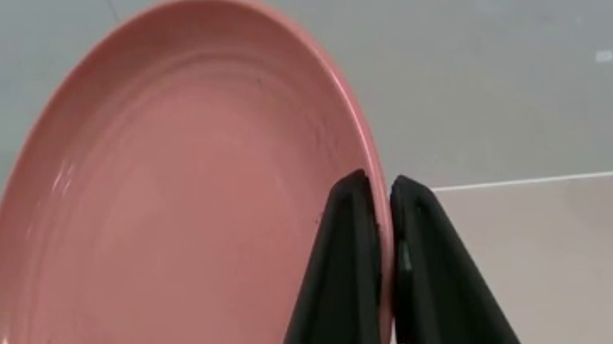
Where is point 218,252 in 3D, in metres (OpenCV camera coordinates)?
(-0.026, 0.024, 0.161)

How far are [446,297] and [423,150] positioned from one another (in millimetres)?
648

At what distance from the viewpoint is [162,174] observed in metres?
0.180

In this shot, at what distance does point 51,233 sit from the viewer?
0.196m

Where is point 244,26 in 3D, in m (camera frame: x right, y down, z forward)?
(-0.017, -0.040, 0.157)

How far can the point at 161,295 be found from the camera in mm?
170

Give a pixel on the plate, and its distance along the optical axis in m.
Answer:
(159, 275), 0.172 m

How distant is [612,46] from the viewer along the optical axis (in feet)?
1.913

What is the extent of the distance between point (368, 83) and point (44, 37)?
0.469m

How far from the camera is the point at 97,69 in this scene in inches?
7.24

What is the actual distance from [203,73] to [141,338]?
3.31 inches

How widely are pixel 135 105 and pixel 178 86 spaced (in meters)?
0.019

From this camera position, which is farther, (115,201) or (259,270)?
(115,201)

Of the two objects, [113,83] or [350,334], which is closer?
[350,334]

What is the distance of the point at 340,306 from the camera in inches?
3.40

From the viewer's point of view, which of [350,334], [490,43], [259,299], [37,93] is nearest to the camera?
[350,334]

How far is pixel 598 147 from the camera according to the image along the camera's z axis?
64.3 centimetres

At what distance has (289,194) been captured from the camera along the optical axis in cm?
14.9
